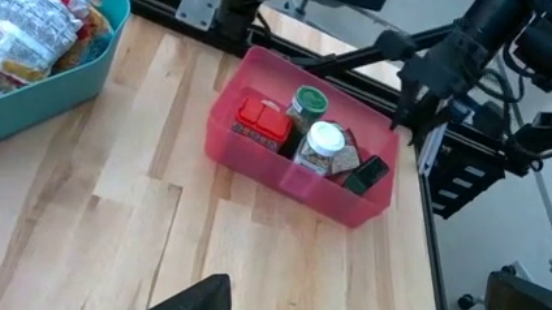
fingers -> the green-lidded jar @ (310,102): lateral, vertical, depth? (in m) Roughly is fine. Reply in plain English.
The hand-frame displacement from the fingertips to the green-lidded jar @ (310,102) is 0.03 m left, 0.01 m up and 0.44 m forward.
